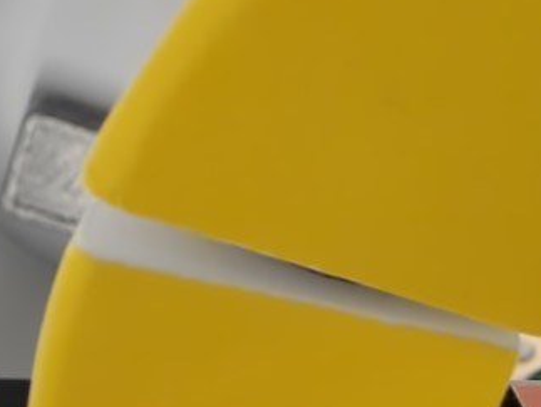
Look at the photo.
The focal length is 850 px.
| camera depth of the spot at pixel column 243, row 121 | 6.9 cm |
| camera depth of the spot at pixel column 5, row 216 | 39.1 cm |
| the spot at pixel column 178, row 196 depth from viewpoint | 7.1 cm |
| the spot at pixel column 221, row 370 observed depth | 7.7 cm |
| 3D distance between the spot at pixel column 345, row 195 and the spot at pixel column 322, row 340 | 1.4 cm |
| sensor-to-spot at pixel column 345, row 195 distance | 7.2 cm |
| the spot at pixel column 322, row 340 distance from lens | 7.7 cm |
